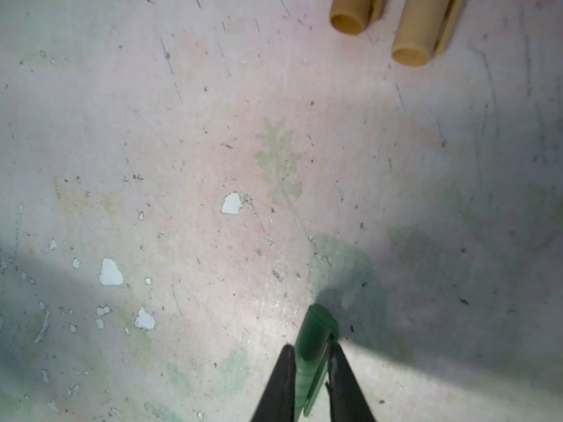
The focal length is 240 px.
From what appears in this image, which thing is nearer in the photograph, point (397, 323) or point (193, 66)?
point (397, 323)

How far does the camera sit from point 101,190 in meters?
0.156

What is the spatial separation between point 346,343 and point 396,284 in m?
0.035

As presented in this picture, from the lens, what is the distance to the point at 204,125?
0.121 metres

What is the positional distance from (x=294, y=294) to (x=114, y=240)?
0.118 m

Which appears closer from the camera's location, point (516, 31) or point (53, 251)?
point (516, 31)

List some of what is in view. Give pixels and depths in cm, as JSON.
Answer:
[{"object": "green pen cap", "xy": [315, 332], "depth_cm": 9.9}]

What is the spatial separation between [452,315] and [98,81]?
20.5 centimetres

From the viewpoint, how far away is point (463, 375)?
84 millimetres

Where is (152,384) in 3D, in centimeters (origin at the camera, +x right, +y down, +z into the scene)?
(-8.1, 10.4, 15.8)

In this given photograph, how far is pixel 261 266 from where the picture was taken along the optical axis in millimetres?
117

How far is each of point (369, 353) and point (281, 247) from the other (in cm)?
5.9

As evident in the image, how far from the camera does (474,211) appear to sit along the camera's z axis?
0.078 m

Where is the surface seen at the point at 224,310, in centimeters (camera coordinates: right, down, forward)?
(-2.9, 5.0, 12.8)

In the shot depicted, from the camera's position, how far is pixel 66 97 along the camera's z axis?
158mm

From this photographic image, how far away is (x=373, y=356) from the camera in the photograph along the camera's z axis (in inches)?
3.88

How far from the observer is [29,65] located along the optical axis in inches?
6.57

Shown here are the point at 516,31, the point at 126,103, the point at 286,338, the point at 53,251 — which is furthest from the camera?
the point at 53,251
